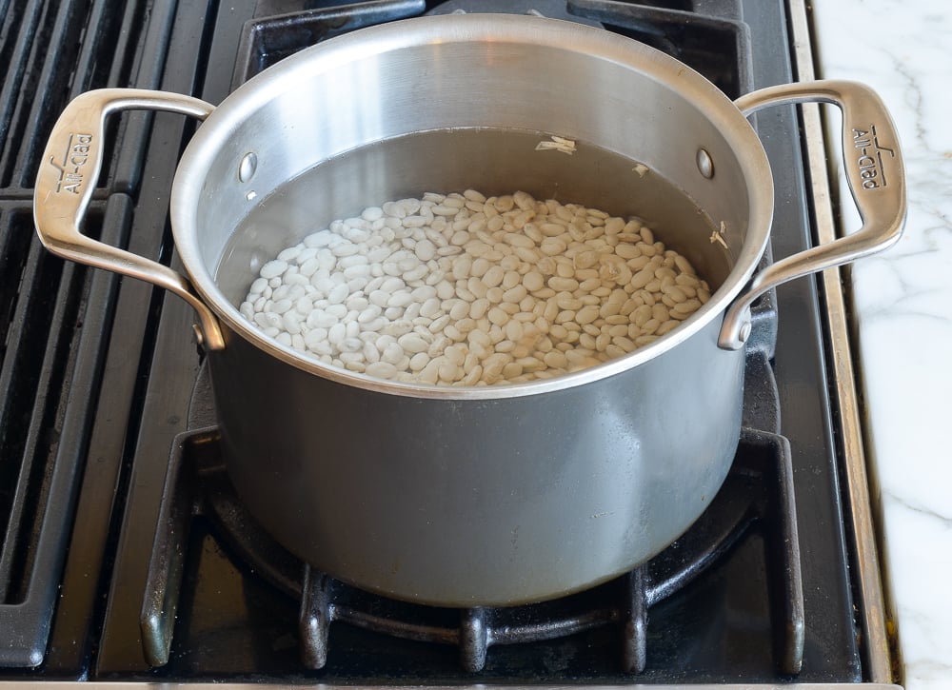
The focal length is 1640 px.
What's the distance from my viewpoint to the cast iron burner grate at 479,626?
The camera is 744mm from the cast iron burner grate at 479,626.

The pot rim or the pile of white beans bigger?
The pot rim, by longest dimension.

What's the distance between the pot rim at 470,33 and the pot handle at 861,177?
Estimated: 216mm.

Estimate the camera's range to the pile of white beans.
I'd estimate 849mm.

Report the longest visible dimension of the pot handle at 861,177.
About 128mm, I think.

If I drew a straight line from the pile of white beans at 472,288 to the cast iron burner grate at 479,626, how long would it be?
I get 188mm.

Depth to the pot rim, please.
Around 827mm.

